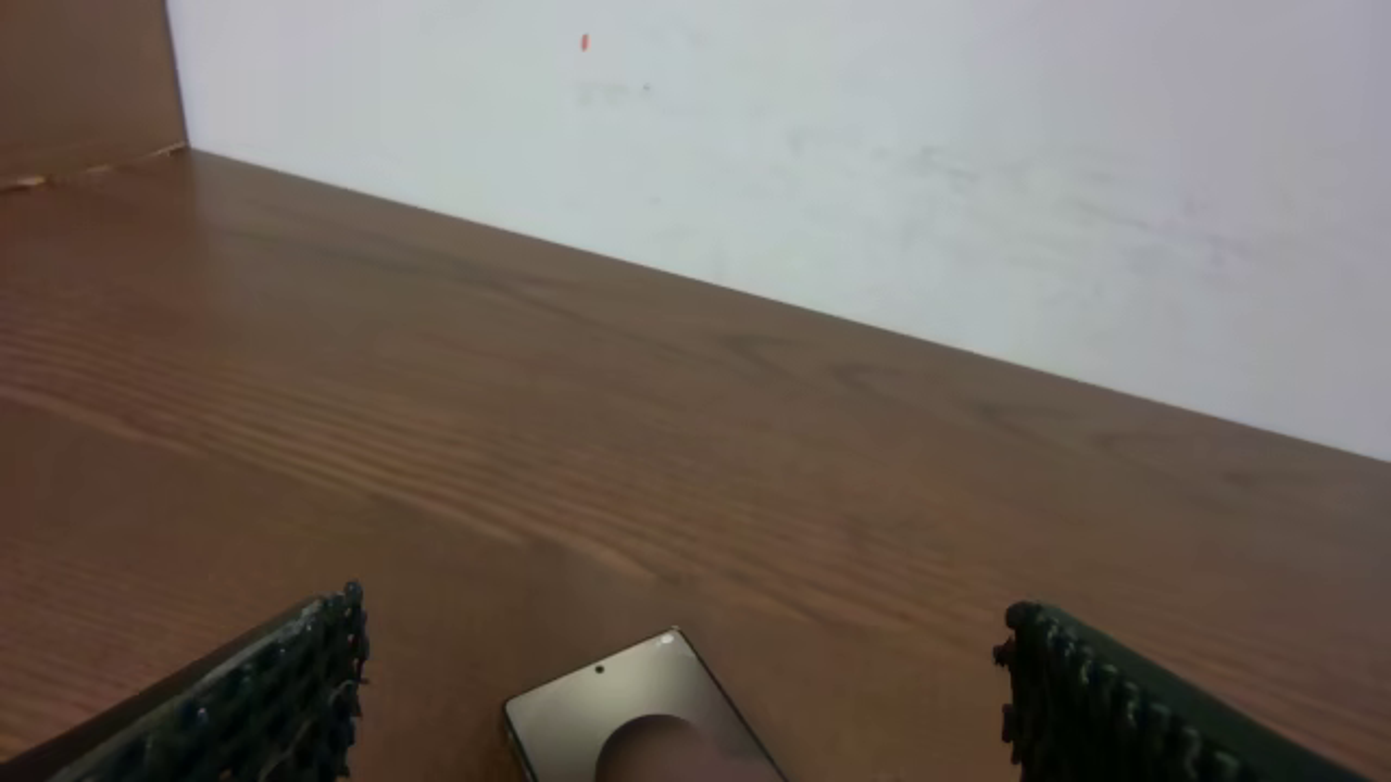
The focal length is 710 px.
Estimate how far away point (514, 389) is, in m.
0.420
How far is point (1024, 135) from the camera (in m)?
0.525
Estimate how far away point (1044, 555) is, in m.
0.400
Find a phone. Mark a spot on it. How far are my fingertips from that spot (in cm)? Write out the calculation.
Where the fingertips would meet: pixel (693, 642), depth ≈ 9.5 cm
Phone: pixel (635, 720), depth ≈ 25.2 cm
Forward = object depth − fingertip depth = 25.2 − 9.5 = 15.7 cm
Right of the fingertips ≈ -2.2 cm
Down from the fingertips ≈ 8.3 cm
Straight-line distance = √(forward² + right² + down²) = √(15.7² + (-2.2)² + 8.3²) = 17.9 cm
